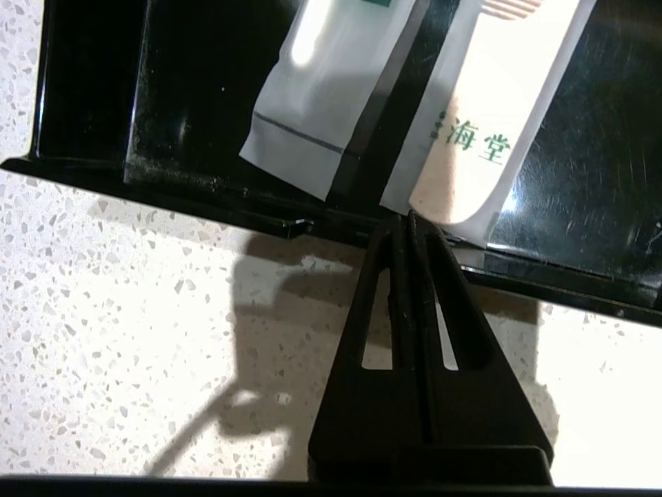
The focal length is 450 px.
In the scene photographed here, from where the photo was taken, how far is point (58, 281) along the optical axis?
7.57 inches

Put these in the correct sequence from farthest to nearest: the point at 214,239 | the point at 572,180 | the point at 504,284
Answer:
1. the point at 214,239
2. the point at 572,180
3. the point at 504,284

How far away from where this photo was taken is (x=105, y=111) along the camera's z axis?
0.539 feet

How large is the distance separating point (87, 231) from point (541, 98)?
0.177m

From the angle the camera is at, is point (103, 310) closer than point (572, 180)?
No

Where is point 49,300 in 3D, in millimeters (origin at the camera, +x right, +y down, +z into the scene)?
(-115, 22, 194)

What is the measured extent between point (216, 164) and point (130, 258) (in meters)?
0.053

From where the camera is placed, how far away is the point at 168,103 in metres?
0.175

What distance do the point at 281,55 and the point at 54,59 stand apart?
6.9cm

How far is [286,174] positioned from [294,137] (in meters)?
0.013

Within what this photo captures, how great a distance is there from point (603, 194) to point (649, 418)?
0.085 m

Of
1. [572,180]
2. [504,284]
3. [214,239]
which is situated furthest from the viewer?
[214,239]

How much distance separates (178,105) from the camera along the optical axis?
0.175 m

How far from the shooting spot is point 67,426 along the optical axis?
7.81 inches

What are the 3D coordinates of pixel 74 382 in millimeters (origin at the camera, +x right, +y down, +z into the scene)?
(-107, 56, 196)

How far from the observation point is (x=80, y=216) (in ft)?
0.617

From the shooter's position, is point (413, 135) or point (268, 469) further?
point (268, 469)

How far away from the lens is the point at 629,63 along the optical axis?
0.145 meters

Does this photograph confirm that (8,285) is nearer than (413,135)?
No

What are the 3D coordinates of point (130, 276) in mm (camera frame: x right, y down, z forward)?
(-80, 11, 186)

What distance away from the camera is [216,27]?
170 millimetres

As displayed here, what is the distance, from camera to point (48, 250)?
19.2 cm

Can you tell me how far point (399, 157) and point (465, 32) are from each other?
4.4 cm
